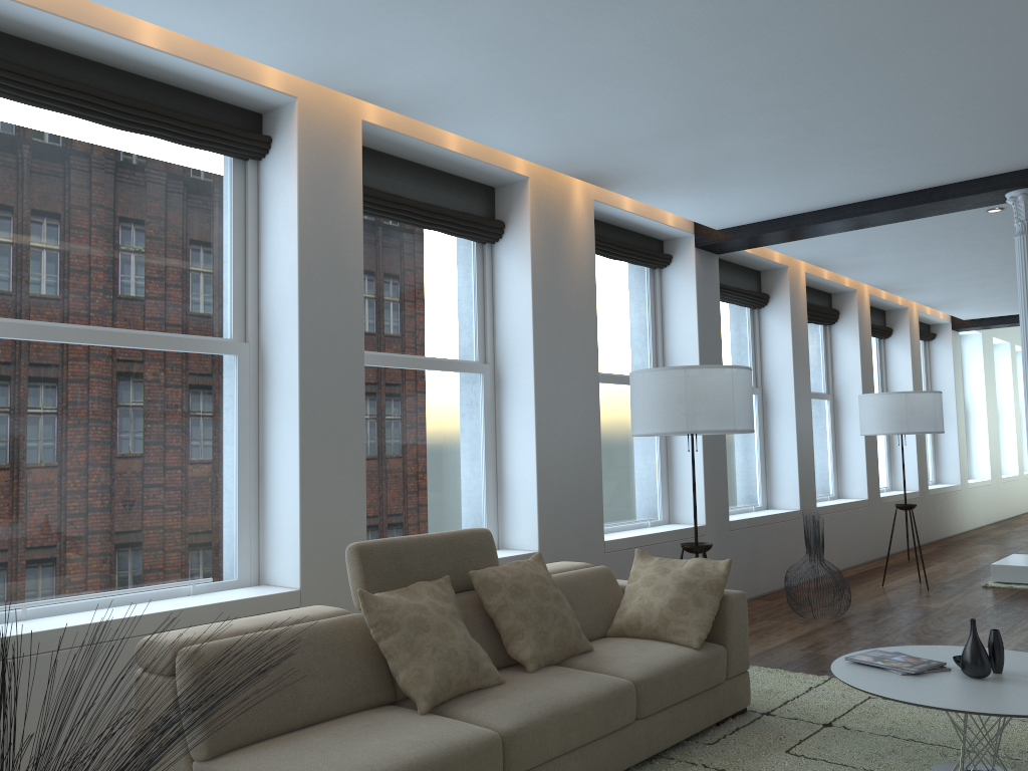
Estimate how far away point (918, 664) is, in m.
3.514
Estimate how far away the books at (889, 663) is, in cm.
351.4
